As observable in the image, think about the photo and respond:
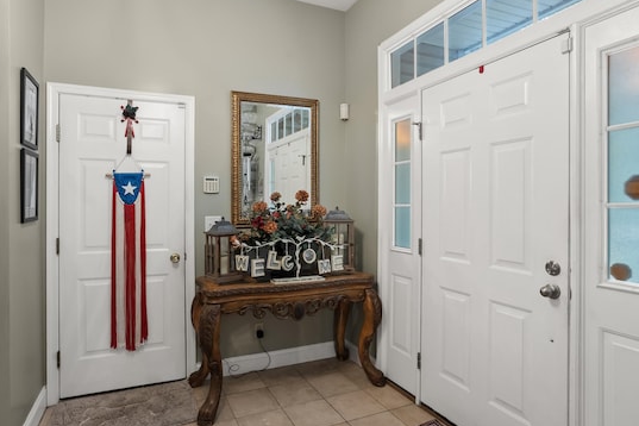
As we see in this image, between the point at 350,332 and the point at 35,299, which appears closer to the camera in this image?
the point at 35,299

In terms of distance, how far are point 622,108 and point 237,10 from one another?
8.64 ft

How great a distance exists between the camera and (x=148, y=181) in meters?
2.71

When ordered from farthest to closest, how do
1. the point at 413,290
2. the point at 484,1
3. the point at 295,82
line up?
the point at 295,82, the point at 413,290, the point at 484,1

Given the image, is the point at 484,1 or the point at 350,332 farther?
the point at 350,332

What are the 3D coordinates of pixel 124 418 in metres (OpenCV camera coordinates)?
(-1.20, 1.26, 2.34)

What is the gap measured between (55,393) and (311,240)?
6.47ft

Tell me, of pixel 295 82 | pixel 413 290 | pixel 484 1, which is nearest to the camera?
pixel 484 1

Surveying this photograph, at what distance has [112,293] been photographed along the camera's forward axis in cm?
264

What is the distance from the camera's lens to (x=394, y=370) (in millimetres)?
2819

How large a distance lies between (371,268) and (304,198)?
0.80m

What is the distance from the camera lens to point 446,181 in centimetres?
234

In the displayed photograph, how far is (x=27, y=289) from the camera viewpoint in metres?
2.17

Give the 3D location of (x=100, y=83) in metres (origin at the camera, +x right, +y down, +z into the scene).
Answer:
(-1.51, -0.89, 2.58)

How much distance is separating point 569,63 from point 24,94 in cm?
267

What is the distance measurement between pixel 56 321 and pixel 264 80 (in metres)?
2.30

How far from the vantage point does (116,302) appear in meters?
2.66

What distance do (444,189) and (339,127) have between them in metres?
1.34

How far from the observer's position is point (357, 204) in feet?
10.7

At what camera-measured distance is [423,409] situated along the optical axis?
251 centimetres

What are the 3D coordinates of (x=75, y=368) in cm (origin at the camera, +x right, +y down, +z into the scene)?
(-166, 105, 258)

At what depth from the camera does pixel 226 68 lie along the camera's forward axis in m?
2.97
